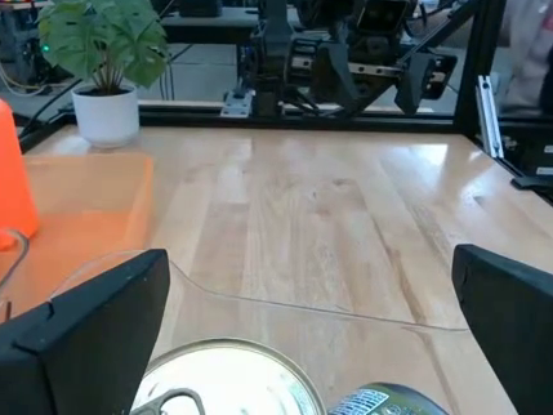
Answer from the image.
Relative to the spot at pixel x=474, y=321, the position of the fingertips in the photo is higher.
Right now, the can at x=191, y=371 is 21 cm from the gripper tips.
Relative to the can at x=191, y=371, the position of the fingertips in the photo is higher.
